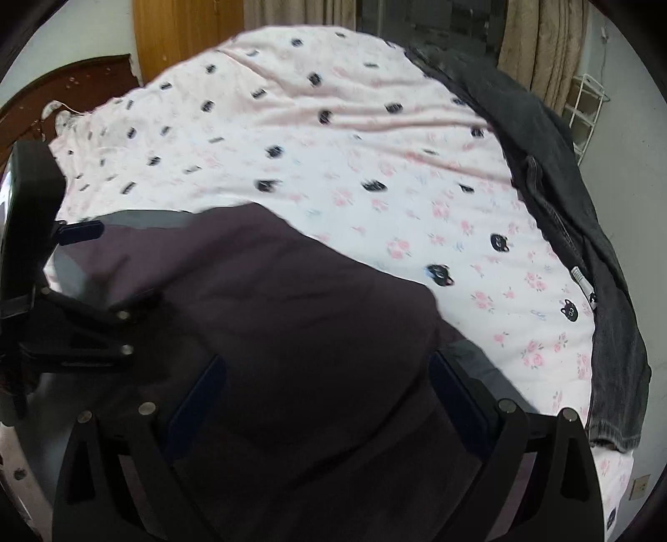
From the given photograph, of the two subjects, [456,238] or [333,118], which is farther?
[333,118]

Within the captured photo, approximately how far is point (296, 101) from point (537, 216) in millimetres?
505

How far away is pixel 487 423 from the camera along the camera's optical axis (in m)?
0.058

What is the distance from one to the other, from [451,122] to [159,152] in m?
0.614

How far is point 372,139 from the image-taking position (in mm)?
400

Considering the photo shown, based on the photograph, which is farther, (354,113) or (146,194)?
(354,113)

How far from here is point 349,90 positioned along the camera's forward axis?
1.359ft

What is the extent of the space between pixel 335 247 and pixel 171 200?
0.247m

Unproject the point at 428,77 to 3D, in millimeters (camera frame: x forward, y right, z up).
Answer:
(409, 227, 448)

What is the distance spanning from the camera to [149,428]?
5.0 centimetres

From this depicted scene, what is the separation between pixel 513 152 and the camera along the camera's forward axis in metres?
0.324

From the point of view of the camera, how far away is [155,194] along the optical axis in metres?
0.321

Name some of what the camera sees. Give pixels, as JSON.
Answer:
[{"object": "white wire rack", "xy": [588, 113]}]

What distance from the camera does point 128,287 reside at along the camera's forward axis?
18.3 cm

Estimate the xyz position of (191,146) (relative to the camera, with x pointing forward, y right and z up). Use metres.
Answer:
(0.445, -0.293, 0.284)

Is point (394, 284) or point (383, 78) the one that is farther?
point (383, 78)

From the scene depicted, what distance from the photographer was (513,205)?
12.18 inches
